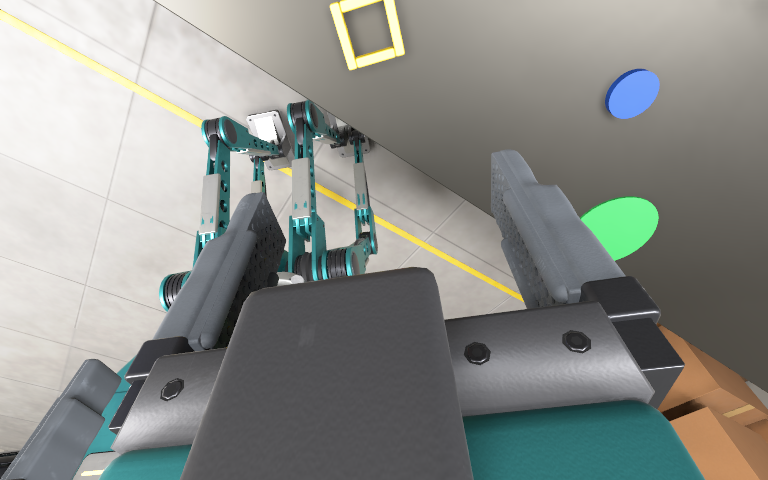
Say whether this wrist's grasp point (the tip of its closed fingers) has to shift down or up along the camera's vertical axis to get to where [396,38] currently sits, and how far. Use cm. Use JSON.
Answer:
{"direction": "up", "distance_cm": 16.8}

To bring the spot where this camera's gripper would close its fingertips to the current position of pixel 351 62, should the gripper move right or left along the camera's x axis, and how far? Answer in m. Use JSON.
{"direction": "left", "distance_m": 0.029}

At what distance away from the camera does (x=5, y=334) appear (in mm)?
1991

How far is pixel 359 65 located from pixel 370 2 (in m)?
0.05

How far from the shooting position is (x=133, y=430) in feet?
0.22

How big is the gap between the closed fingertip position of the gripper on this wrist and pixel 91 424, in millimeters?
243

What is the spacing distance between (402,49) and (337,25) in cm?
6.2

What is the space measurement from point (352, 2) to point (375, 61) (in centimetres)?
5.1

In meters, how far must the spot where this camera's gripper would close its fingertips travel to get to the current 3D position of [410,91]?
0.26

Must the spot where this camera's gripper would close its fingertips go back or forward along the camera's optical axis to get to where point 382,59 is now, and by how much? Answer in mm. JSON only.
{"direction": "forward", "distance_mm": 186}

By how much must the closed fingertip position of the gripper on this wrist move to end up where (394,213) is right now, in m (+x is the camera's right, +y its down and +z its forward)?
(0.046, -0.094, 1.363)

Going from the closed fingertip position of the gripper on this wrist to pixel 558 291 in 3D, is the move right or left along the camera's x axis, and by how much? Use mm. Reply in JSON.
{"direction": "right", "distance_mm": 44}

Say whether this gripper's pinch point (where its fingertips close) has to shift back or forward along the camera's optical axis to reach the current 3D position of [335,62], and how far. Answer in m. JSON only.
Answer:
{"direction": "forward", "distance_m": 0.196}

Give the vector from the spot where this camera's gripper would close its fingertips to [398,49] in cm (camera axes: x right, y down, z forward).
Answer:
(1.5, -16.1, 18.1)

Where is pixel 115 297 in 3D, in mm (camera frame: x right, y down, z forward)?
(-1350, 289, 1817)

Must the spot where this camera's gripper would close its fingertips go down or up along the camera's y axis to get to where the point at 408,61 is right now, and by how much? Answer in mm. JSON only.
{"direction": "up", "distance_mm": 157}

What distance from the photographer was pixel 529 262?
0.372 feet

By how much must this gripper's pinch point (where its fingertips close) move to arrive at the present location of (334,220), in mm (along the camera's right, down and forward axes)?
(-209, -65, 1380)

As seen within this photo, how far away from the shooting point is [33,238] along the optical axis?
157.1cm

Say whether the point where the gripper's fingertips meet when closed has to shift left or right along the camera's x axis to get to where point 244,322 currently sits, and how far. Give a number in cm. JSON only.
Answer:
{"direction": "left", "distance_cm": 1.9}
